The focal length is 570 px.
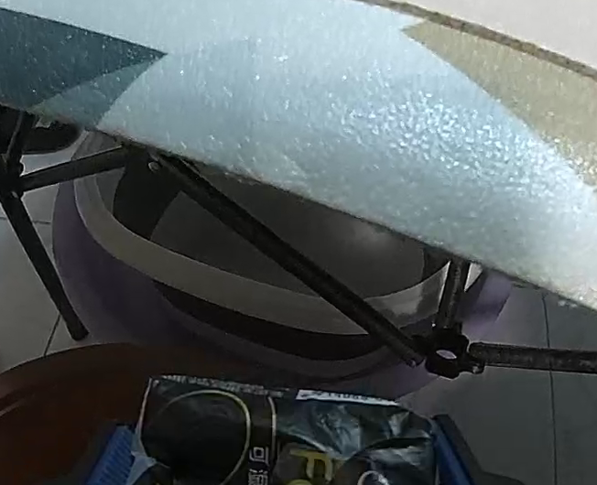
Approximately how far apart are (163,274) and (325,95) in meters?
0.350

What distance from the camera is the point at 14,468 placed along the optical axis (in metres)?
0.259

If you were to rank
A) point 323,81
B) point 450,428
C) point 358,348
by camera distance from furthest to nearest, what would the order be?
point 358,348, point 323,81, point 450,428

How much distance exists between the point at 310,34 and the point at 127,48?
0.047 m

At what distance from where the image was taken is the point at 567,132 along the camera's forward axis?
0.120 meters

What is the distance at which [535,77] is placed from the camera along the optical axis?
0.130m

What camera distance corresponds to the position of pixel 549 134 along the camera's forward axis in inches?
4.71

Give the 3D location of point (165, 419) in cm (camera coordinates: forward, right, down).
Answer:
(11.0, -2.7, 3.6)

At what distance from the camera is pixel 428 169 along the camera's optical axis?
11.7 centimetres

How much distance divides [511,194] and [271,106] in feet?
0.184

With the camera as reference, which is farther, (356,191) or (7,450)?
(7,450)

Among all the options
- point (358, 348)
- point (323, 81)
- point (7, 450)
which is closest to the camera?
point (323, 81)

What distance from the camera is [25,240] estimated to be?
484mm

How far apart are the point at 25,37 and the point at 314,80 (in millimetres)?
87

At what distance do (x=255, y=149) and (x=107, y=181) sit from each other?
0.430 meters

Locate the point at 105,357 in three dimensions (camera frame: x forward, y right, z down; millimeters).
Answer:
(250, -91, 53)

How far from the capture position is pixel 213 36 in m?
0.138

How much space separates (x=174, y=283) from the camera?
0.449 metres

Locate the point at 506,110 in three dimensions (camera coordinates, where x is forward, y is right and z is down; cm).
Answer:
(12.3, 4.9, -3.1)

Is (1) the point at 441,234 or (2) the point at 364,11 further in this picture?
(2) the point at 364,11

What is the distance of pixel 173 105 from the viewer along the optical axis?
0.420ft

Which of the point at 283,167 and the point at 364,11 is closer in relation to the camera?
the point at 283,167

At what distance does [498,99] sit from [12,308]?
67.8 cm
